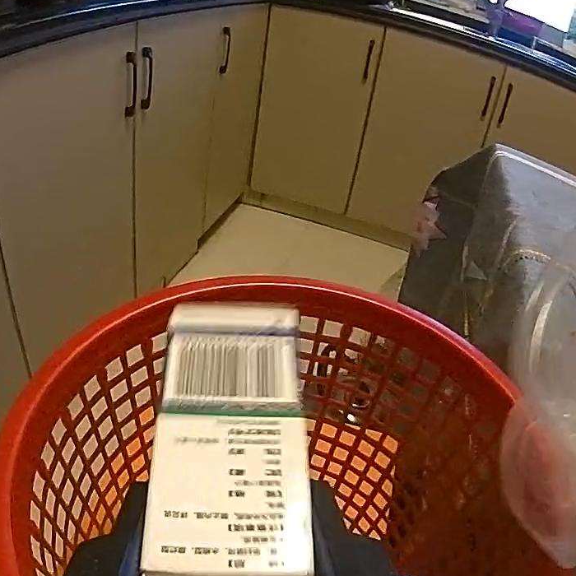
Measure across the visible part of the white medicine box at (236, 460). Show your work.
Physical size: about 3.4 cm
Endpoints: (150, 460), (308, 460)
Size in pixels = 308 - 150 = 158 px
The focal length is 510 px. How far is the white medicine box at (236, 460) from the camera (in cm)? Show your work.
Distance = focal length * physical size / size in pixels = 510 * 3.4 / 158 = 11.0 cm
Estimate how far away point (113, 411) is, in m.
0.218
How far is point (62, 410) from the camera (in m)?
0.184
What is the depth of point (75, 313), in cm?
95.1
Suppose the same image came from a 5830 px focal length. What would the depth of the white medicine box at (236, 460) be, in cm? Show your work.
Distance = focal length * physical size / size in pixels = 5830 * 3.4 / 158 = 125.5 cm
